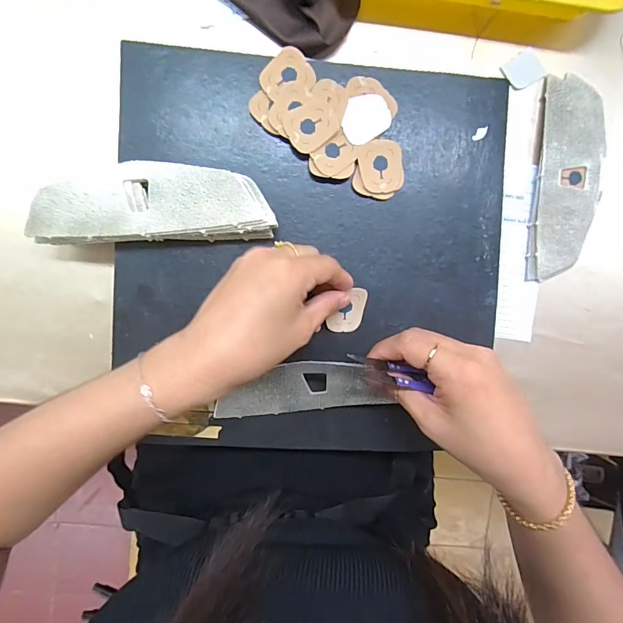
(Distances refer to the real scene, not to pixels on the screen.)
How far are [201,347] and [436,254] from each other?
0.20 m

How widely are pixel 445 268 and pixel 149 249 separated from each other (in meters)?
0.23

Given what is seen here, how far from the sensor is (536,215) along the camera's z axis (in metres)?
0.34

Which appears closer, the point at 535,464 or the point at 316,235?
the point at 535,464

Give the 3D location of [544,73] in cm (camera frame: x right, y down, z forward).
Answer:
(19.7, -20.2, 33.6)

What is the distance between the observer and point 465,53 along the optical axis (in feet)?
1.08

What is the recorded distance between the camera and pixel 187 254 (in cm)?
30.9

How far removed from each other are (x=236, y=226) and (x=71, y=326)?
16.6cm

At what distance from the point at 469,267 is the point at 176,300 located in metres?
0.24

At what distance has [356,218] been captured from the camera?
0.32m

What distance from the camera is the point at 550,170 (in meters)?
0.33

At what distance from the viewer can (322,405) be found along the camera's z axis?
31.5cm

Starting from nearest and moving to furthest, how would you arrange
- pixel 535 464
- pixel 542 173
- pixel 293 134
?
1. pixel 535 464
2. pixel 293 134
3. pixel 542 173

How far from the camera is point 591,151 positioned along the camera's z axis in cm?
32.9

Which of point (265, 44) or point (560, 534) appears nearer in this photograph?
point (560, 534)

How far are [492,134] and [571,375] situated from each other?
22.7 cm

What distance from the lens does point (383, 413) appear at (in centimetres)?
32.8

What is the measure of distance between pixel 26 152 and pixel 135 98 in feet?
0.34

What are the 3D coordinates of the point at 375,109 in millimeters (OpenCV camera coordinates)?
(48, -154, 302)

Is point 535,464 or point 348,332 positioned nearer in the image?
point 535,464

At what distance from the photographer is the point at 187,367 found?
229mm

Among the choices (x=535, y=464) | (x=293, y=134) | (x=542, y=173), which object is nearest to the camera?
(x=535, y=464)

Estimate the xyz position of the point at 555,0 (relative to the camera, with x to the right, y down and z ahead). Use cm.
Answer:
(19.0, -24.2, 30.9)
